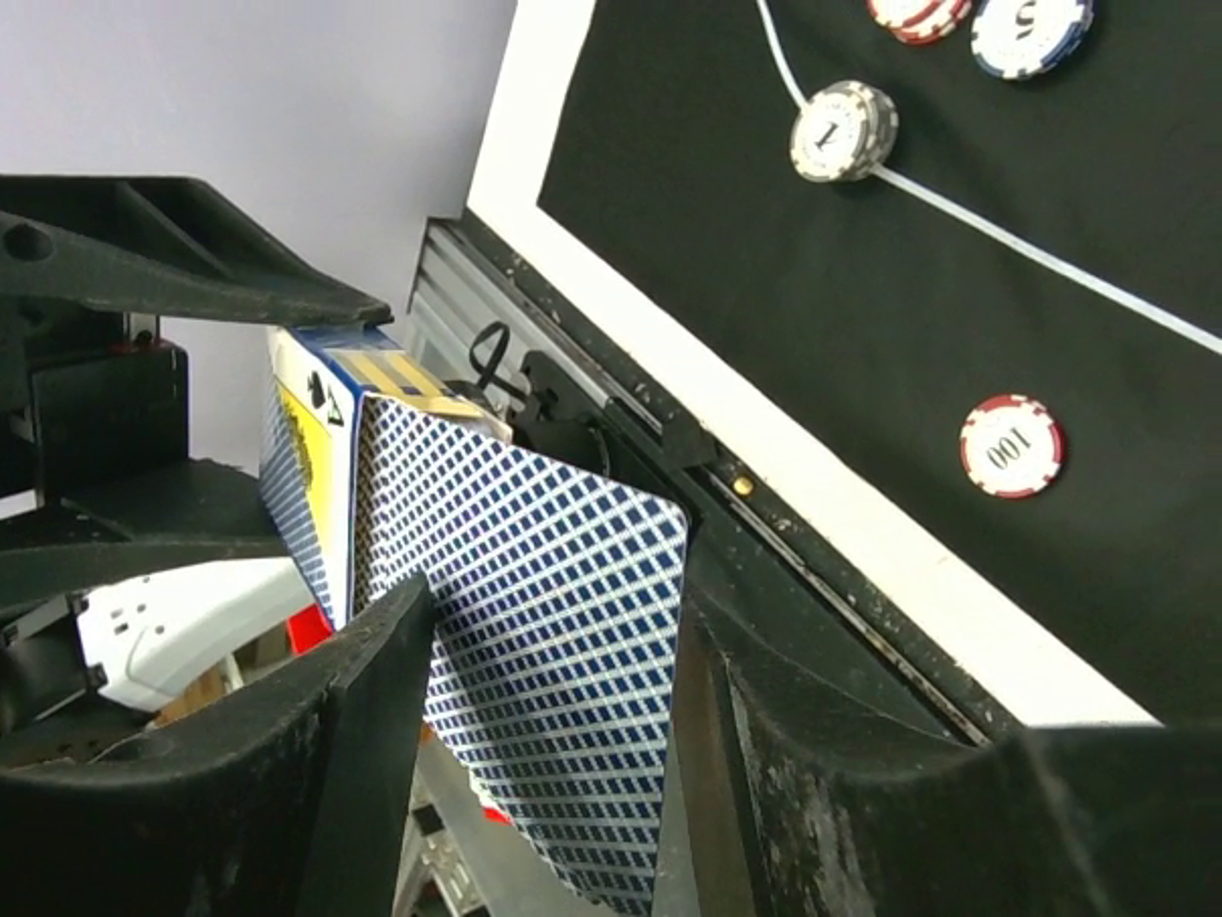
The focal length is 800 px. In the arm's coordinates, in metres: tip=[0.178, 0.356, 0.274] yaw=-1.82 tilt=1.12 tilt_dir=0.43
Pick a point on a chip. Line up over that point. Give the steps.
Chip: at (1012, 444)
Going straight down, the gripper lands at: (547, 595)
Error right in the image ~ -0.029 m, ignoring height (the point only appears right of the landing spot because of the viewpoint)
Error up in the image ~ 0.020 m
Image right, in the arm's axes = (cos(yaw), sin(yaw)) = (cos(-1.82), sin(-1.82)) = (-0.247, -0.969)
Image up, in the arm's axes = (-sin(yaw), cos(yaw)) = (0.969, -0.247)
Move = error right * image right + error up * image up = -0.029 * (-0.247, -0.969) + 0.020 * (0.969, -0.247) = (0.027, 0.023) m
Goal = tip + move = (0.178, 0.356) + (0.027, 0.023) = (0.205, 0.379) m
Length of the move = sqrt(0.027**2 + 0.023**2) = 0.035 m
Already lined up (within 0.02 m)? 0.035 >= 0.02, so no
